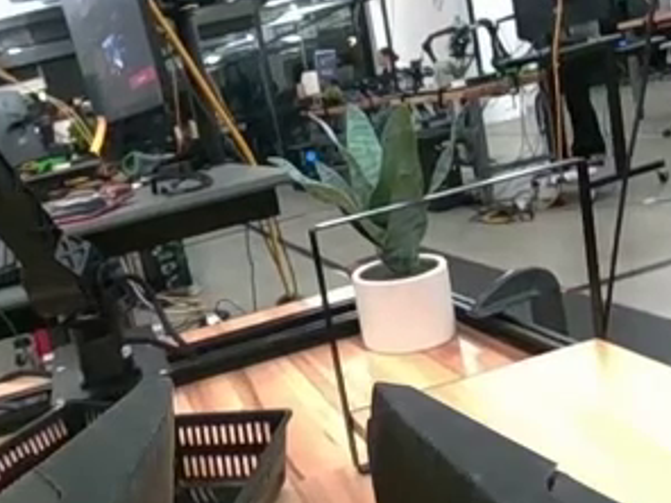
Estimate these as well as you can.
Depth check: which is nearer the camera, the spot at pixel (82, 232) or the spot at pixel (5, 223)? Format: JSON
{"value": "spot at pixel (5, 223)"}
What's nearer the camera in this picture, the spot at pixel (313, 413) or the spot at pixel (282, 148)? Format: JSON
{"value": "spot at pixel (313, 413)"}
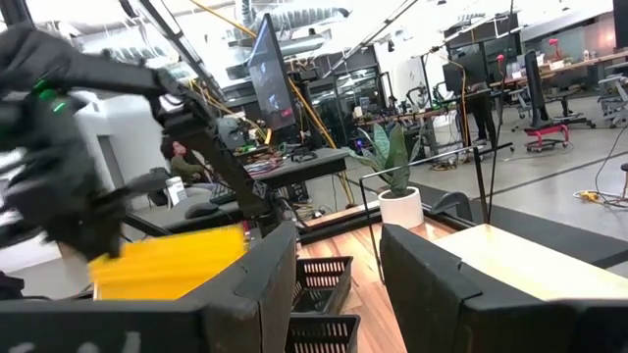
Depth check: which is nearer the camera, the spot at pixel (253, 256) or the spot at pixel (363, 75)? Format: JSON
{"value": "spot at pixel (253, 256)"}
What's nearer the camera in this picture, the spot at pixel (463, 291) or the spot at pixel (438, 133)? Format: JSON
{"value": "spot at pixel (463, 291)"}
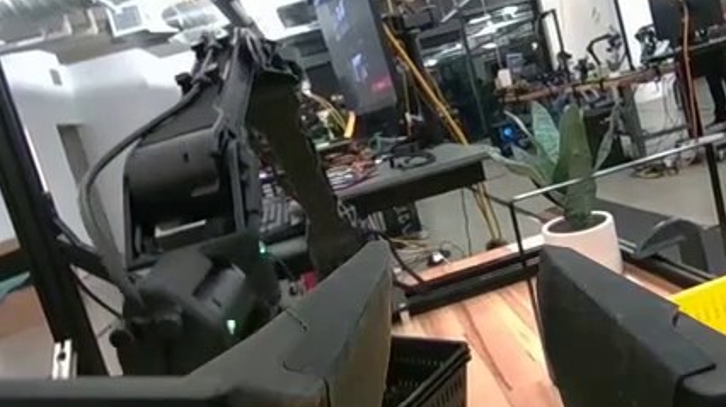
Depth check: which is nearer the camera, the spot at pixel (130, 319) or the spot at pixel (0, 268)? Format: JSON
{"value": "spot at pixel (130, 319)"}
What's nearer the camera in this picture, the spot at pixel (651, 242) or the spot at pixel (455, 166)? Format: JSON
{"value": "spot at pixel (651, 242)"}
